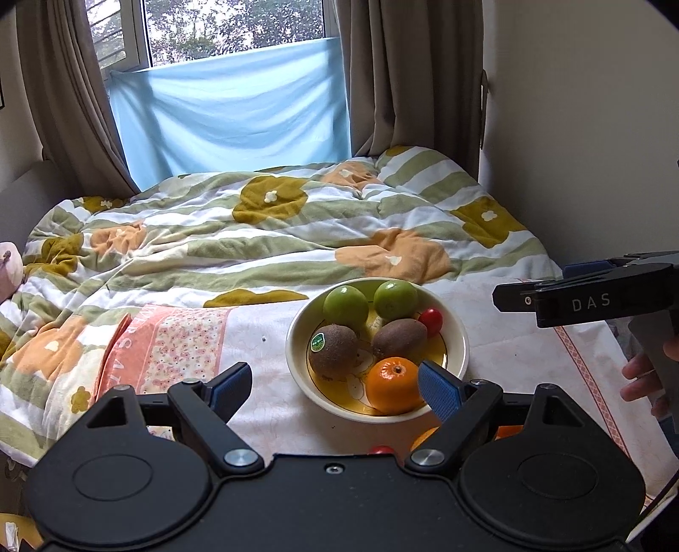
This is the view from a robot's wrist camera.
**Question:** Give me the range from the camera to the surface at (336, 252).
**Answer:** about 79.1 cm

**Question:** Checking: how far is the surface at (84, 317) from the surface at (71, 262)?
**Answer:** about 27.2 cm

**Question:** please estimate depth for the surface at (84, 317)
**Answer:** about 70.5 cm

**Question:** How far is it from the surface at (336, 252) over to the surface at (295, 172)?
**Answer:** about 60.2 cm

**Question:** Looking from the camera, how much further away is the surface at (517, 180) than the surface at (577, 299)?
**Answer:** about 95.0 cm

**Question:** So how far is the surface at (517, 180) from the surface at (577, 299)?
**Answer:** about 123.1 cm

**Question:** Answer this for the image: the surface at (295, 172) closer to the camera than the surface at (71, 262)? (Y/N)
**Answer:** N

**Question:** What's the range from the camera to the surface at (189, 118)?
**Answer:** about 124.7 cm

